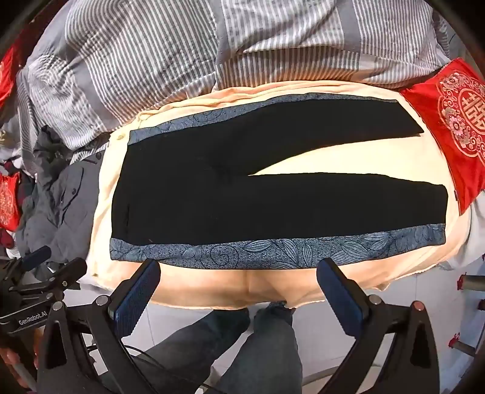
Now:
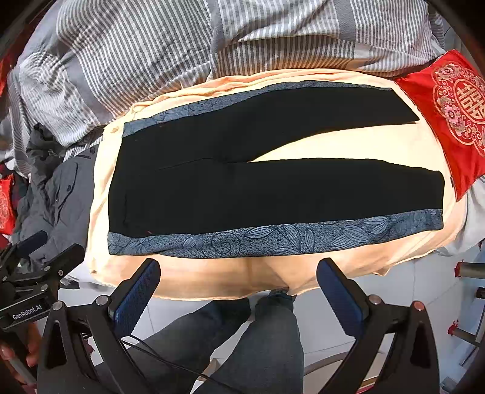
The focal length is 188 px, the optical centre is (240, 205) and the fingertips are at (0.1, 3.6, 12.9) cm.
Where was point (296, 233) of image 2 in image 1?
[294, 248]
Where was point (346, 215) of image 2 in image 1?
[346, 231]
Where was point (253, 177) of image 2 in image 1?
[254, 190]
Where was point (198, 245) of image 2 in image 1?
[197, 255]
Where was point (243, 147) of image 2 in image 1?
[245, 159]
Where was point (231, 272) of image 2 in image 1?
[229, 284]
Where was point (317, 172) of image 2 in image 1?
[318, 187]
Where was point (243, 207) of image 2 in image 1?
[242, 221]
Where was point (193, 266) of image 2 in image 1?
[192, 275]
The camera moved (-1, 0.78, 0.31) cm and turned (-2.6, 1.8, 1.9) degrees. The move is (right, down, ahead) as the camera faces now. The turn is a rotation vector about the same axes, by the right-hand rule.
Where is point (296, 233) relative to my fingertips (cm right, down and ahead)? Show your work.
Same point in image 1: (294, 248)
Lens distortion: small
Without the rotation = (294, 248) rotated by (2.6, -1.8, -1.9) degrees = (288, 237)
Shift in x = 288 - 296 = -8 px, too small to triangulate
Estimated depth ≈ 29.3 cm
Right of the camera ≈ 9.1 cm
Down from the camera ≈ 4.6 cm
From the fingertips = (right, down, depth) - fingertips = (9.1, 4.6, 29.3) - (0.1, 3.6, 12.9) = (9.0, 1.0, 16.4) cm
Between the fingers? no
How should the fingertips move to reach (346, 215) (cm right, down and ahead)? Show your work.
Same point in image 1: (346, 231)
Lens distortion: too large to triangulate
Estimated depth ≈ 27.8 cm
Right of the camera ≈ 17.9 cm
Down from the camera ≈ 1.7 cm
From the fingertips = (right, down, depth) - fingertips = (17.9, 1.7, 27.8) - (0.1, 3.6, 12.9) = (17.8, -1.9, 14.9) cm
Between the fingers? no
